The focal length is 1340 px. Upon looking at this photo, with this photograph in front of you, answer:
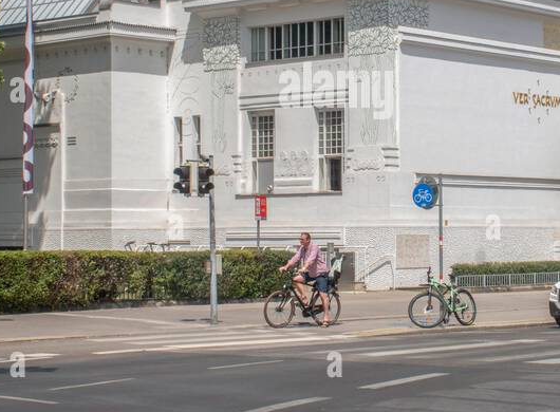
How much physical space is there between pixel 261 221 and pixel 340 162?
311 cm

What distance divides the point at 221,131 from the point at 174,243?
12.9ft

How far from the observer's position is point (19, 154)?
151 feet

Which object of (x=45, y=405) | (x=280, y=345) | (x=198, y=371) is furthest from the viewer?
(x=280, y=345)

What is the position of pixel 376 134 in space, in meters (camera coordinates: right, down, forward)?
(2.83, -2.09, 39.14)

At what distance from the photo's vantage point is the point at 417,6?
131 ft

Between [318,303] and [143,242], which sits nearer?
[318,303]

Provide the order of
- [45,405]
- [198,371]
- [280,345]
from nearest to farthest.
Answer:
[45,405] < [198,371] < [280,345]

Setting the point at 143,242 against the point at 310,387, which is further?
the point at 143,242

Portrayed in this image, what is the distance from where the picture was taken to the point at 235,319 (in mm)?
29472

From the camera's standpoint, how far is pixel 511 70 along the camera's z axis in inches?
1700

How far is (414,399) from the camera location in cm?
1471

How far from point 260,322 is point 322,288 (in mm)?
1823

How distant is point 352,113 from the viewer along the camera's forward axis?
39733mm

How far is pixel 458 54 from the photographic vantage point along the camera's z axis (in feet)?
135

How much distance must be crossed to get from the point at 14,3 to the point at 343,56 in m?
16.8

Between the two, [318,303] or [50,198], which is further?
[50,198]

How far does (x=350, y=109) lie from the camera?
39792 millimetres

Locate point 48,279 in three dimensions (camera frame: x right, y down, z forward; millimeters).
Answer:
(-5315, 1675, 31150)

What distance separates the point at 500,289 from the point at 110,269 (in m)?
12.6

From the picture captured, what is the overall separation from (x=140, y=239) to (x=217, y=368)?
2461 cm

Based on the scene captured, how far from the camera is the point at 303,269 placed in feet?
91.0

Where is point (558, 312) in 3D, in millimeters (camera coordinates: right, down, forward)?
(5748, 2192, 27596)
